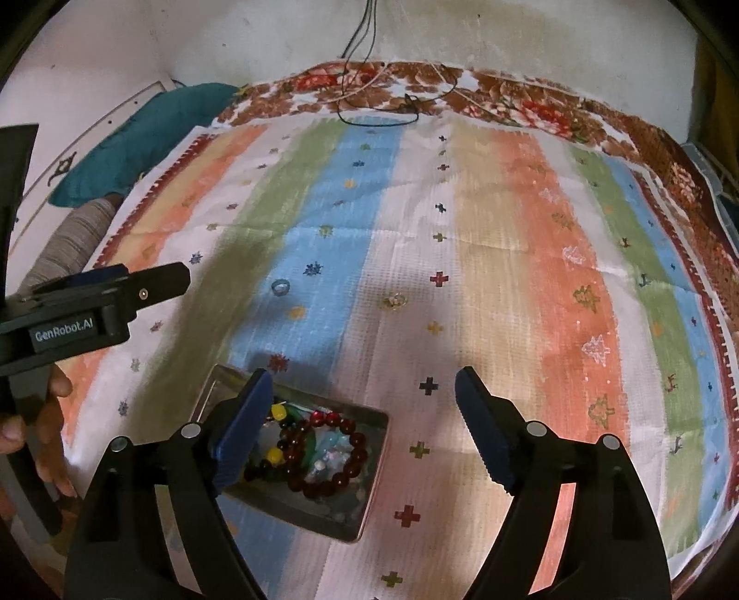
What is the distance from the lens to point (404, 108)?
0.574 meters

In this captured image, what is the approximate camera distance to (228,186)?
1.467 ft

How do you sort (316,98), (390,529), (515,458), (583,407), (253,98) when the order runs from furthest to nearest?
(253,98) → (316,98) → (583,407) → (390,529) → (515,458)

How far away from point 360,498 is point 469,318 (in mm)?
192

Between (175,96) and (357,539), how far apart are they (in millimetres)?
1170

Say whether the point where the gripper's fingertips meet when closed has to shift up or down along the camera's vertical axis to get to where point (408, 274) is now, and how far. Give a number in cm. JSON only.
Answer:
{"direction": "up", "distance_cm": 6.5}

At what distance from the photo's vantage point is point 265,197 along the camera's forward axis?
0.411 meters

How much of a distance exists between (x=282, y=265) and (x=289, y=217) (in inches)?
3.54

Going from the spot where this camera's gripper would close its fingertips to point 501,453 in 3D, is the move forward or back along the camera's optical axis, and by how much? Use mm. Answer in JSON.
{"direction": "back", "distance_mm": 63}

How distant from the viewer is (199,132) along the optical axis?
0.632 metres

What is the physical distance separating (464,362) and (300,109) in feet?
2.400

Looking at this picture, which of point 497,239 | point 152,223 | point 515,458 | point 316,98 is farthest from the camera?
point 316,98

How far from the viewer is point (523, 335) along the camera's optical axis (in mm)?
252

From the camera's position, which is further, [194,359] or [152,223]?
[152,223]

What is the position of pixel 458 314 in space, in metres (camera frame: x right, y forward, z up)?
(0.088, 0.270, -0.012)

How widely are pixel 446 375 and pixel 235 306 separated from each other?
0.236 meters

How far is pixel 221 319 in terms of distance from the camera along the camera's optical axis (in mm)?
290

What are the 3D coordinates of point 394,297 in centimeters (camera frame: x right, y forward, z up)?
(2.6, 28.8, 0.5)

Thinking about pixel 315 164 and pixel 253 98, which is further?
pixel 253 98

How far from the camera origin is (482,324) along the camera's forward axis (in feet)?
0.861

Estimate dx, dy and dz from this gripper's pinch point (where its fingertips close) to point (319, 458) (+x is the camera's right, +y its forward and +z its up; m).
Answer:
(-0.042, 0.075, -0.091)

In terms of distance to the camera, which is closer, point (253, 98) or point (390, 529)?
point (390, 529)

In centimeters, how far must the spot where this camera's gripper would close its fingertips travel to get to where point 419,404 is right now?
11.8

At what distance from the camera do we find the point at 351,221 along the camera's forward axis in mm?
355

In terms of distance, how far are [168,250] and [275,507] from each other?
15.66 inches

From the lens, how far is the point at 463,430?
0.210 m

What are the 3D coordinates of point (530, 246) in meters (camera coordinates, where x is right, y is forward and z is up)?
(0.202, 0.310, 0.069)
